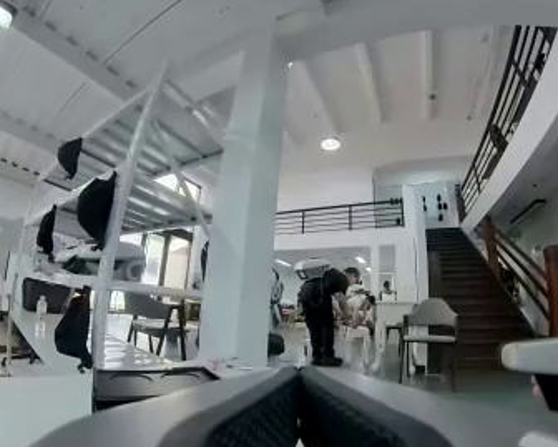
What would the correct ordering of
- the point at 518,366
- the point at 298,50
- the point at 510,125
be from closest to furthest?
the point at 518,366, the point at 298,50, the point at 510,125

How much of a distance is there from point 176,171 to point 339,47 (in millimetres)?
1373

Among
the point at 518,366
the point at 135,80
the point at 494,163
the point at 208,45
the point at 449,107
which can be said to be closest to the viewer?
the point at 518,366

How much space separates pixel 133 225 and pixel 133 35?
5.174 feet

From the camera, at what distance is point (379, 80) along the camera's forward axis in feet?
18.280

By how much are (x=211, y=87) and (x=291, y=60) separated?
2.311 feet

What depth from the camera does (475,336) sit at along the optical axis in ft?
8.343

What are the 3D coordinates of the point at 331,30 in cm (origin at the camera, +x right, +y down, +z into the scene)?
(32.0, -126.8, 141.1)

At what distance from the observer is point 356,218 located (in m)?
7.015

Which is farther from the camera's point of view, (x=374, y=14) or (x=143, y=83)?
(x=143, y=83)

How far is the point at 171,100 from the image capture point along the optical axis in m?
1.109

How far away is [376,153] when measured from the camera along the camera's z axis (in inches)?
280.52

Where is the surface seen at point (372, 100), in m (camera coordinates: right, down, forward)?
(2.449, -3.324, 6.111)

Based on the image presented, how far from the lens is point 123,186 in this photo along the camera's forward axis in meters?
0.833

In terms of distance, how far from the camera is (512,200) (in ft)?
11.164

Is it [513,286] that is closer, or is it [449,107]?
[513,286]

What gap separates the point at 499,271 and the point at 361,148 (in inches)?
206.81

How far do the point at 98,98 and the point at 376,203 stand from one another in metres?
6.577

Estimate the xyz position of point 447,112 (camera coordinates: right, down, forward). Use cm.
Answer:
(472.1, -326.8, 599.5)

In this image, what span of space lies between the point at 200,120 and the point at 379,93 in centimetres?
630.4

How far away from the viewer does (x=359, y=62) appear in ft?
16.522

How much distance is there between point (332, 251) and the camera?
7048mm

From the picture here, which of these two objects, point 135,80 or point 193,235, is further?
point 193,235
